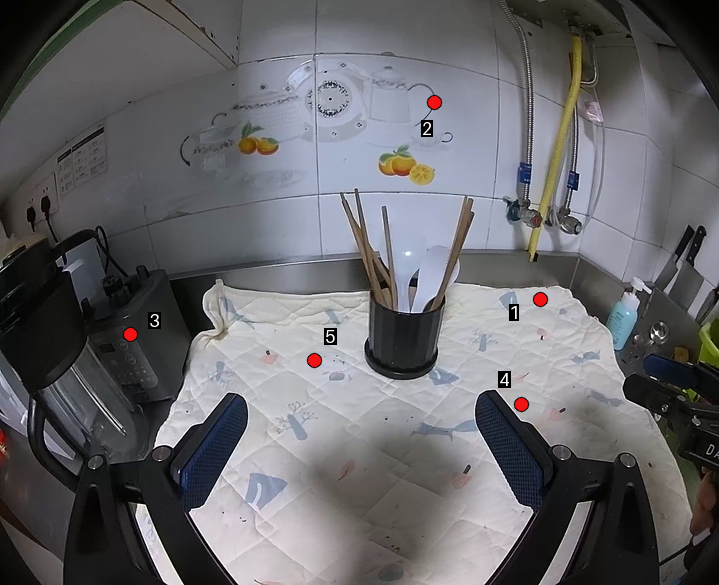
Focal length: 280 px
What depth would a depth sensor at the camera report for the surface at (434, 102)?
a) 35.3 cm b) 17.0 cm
a)
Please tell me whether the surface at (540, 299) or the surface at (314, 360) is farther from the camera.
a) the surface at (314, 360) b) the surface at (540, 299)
b)
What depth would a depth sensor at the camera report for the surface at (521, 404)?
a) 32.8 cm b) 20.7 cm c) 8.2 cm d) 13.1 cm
a)
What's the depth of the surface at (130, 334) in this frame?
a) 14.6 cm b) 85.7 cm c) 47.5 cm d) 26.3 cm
d)
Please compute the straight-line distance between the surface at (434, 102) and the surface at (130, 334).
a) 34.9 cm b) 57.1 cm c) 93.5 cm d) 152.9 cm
b)
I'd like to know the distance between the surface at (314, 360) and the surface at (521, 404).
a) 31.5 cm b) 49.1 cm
a)
